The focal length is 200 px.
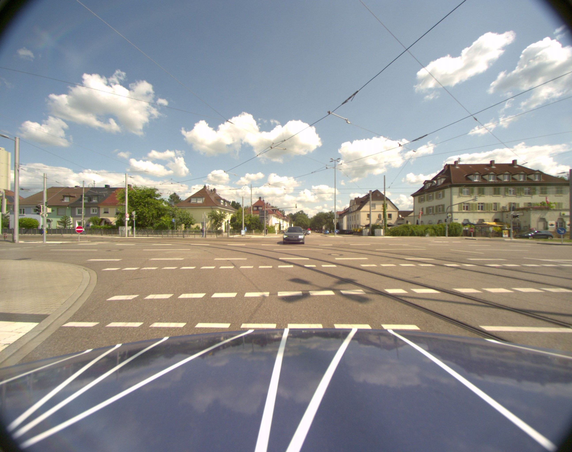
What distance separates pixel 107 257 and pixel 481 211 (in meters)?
55.9

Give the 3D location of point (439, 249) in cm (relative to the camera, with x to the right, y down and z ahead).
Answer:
(992, 138, 1306)

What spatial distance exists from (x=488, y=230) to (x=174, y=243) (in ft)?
159

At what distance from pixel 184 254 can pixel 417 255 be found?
42.1 ft

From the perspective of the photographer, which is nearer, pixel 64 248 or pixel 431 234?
pixel 64 248

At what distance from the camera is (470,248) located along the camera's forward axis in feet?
45.0

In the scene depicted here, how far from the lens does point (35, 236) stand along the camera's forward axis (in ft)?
85.1

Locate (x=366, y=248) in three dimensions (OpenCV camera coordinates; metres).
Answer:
(5.49, 1.39, 13.82)

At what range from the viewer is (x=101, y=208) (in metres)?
43.9

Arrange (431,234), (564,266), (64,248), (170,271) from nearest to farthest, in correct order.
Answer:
(170,271) < (564,266) < (64,248) < (431,234)

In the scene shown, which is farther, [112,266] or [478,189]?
[478,189]

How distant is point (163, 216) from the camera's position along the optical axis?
40.4 metres

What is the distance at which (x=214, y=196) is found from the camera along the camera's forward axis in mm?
48208

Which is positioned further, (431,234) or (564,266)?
(431,234)

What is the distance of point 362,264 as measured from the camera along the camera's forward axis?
8.20 meters

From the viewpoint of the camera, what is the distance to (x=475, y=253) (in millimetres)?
11237

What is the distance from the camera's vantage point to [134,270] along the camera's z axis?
25.3 feet

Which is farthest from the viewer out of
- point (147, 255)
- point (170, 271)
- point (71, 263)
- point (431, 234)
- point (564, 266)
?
point (431, 234)

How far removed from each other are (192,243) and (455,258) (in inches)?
745

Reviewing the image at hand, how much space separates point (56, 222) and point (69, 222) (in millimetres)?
6465

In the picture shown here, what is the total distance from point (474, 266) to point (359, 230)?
4261 centimetres

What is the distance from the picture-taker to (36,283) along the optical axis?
19.6ft

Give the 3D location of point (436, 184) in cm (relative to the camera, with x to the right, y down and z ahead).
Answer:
(3395, -998, 4573)
